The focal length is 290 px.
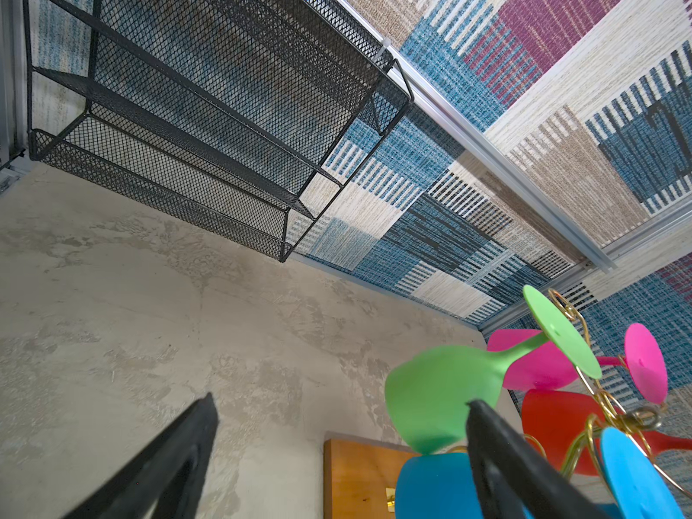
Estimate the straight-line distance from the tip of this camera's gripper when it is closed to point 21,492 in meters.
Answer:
0.337

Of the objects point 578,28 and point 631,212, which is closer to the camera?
point 578,28

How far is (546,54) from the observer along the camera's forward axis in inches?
17.06

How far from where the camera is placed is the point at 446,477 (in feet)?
0.820

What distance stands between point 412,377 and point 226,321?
29.2cm

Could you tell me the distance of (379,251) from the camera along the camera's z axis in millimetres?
705

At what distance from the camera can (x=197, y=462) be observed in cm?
8.6

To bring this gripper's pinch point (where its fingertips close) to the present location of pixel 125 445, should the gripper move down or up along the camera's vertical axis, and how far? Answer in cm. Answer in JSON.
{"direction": "down", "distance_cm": 13.0}

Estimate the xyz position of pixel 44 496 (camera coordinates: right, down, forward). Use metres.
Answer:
(-0.258, 0.191, 0.250)

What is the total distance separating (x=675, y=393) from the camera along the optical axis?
25.29 inches

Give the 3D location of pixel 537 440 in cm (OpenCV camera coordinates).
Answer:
(22.4, 19.9, 34.8)

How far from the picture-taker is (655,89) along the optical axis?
1.608 ft

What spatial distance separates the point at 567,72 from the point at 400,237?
392 mm

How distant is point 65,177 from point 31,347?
24.9cm

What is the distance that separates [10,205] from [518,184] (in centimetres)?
76.6

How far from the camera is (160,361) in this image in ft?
1.181

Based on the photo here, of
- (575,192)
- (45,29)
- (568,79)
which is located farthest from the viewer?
(575,192)

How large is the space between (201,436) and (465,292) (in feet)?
2.920

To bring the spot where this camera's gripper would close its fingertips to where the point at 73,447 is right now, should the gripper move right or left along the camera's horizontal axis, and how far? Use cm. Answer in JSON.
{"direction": "left", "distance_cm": 25.7}

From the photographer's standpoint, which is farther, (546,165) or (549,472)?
(546,165)

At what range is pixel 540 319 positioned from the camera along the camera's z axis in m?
0.215

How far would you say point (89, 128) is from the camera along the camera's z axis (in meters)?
0.396

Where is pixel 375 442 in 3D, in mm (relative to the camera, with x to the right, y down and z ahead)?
(47, 277, 479)

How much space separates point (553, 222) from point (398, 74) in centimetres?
46.6

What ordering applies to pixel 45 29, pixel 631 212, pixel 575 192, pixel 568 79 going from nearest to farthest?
1. pixel 45 29
2. pixel 568 79
3. pixel 575 192
4. pixel 631 212

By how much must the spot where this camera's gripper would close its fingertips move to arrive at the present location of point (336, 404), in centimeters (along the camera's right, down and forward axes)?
(-1.5, 17.1, 37.8)

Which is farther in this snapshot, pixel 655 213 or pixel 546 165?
pixel 655 213
